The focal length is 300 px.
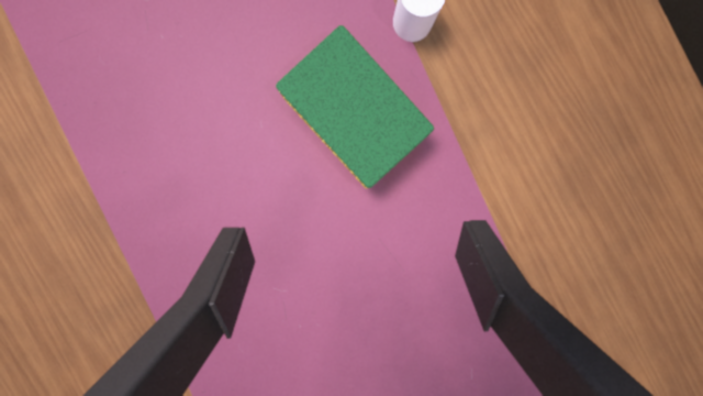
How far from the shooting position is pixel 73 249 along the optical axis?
23.9cm

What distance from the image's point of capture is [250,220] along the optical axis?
23.9 cm

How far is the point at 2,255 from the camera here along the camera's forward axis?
0.239 m

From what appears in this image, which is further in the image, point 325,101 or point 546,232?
point 546,232

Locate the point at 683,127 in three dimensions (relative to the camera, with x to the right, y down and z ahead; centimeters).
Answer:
(26.4, -5.6, 24.0)

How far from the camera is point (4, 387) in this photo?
0.791 feet

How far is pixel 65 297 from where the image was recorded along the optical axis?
0.787ft

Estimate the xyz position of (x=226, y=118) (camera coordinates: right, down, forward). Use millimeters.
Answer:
(-98, -62, 237)

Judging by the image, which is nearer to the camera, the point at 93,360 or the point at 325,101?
the point at 325,101

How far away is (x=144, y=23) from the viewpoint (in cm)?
23.5

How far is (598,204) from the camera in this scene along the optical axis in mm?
241

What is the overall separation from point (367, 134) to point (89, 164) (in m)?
0.219

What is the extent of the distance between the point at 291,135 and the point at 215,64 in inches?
3.18

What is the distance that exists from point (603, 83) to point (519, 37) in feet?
0.249

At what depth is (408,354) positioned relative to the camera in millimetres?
242

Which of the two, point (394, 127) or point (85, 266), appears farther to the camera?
point (85, 266)

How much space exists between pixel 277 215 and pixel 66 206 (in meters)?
0.166
